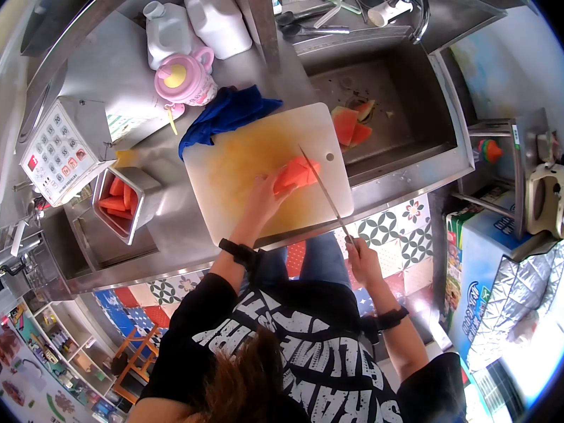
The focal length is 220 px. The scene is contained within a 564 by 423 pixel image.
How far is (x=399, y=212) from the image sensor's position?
1393 mm

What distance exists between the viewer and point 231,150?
495 millimetres

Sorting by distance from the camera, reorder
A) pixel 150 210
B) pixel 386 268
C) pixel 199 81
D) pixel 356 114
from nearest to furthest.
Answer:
pixel 199 81 → pixel 150 210 → pixel 356 114 → pixel 386 268

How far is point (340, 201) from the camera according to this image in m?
0.530

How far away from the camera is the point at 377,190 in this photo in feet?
1.704

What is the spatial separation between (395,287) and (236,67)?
187.3 centimetres

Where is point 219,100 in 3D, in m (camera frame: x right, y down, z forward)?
(-0.146, -0.264, 0.450)

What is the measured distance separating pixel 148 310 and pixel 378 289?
2.360 metres

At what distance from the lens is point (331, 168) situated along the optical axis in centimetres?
50.9

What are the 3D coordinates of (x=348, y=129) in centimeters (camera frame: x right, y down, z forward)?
(24.3, -28.9, 71.1)

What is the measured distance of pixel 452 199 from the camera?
1.448 meters

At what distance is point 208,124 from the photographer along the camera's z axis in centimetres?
46.2

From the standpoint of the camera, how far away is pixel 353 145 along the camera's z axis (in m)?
0.735

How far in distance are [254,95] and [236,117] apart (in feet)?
0.240

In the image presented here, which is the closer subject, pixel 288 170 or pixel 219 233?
pixel 288 170

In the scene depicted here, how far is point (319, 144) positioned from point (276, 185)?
153 millimetres

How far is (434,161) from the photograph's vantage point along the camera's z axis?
497mm

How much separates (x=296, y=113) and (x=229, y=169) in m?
0.209

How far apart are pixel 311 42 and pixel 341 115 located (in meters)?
0.293

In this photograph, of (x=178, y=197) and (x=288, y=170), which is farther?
(x=178, y=197)

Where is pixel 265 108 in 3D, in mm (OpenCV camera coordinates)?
(-36, -245, 474)

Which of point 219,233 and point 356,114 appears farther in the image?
point 356,114

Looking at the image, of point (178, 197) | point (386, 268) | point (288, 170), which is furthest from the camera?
point (386, 268)
